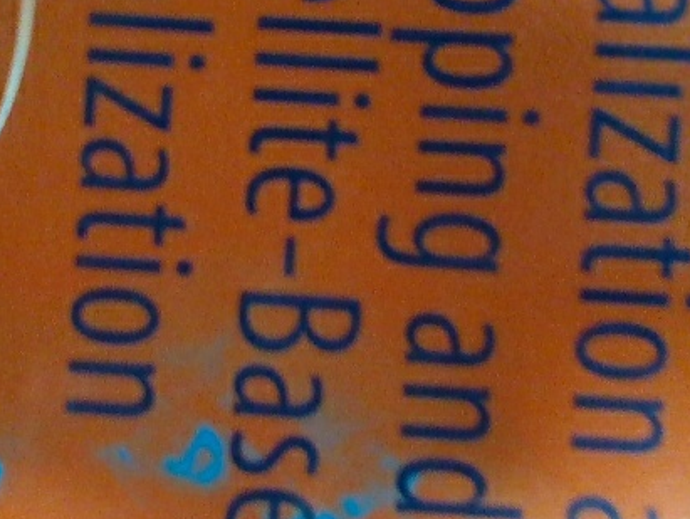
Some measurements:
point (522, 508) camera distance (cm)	10.5
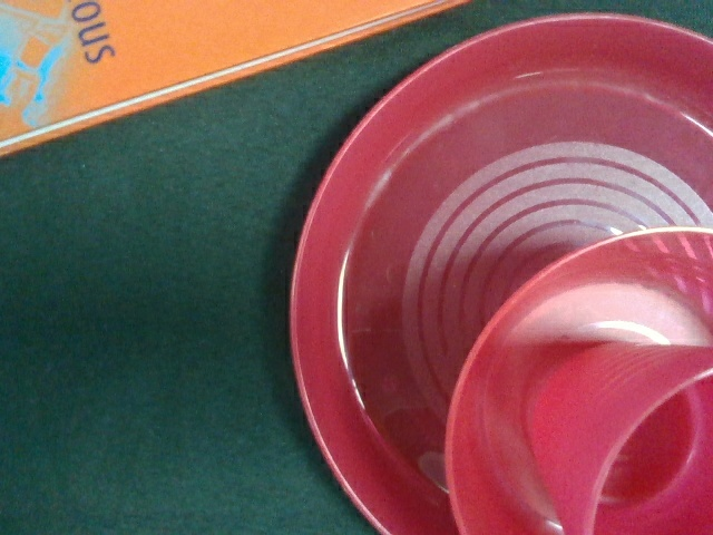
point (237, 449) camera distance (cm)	22.9
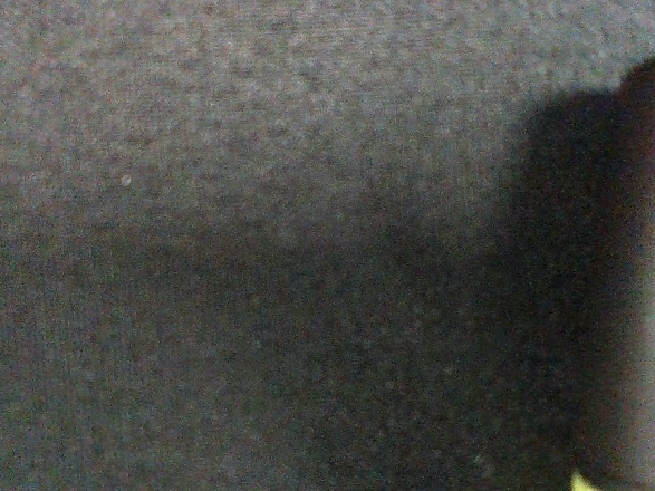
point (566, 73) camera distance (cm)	6.0
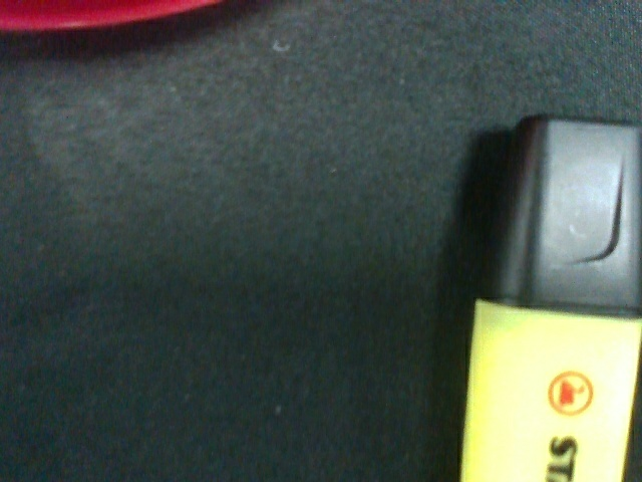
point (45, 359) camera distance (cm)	11.5
